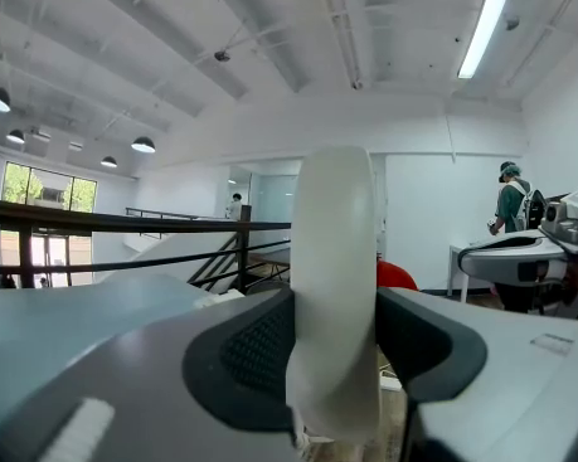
(1) Check which of the handset at (335,288) and point (382,35) is farther from the camera. Answer in JSON.
Solution: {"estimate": "point (382,35)"}
(2) Given point (199,92) and point (234,50), return the one closer to the camera. Answer in JSON.
Solution: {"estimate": "point (234,50)"}
(3) Along the camera's depth axis, how much farther is point (265,199) than point (399,219)? Give it in feet. Answer in JSON.
Solution: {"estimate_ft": 10.1}
(4) camera to point (485,118) distance pls
Give it in feet. Answer in JSON.
Solution: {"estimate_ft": 5.3}
(5) Could you estimate how far point (174,223) is from the camera? Give it in feet. Answer in JSON.
Solution: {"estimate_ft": 3.5}
(6) The handset at (335,288) is how far from point (174,223)? Give it in feet. Answer in JSON.
Solution: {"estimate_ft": 4.0}
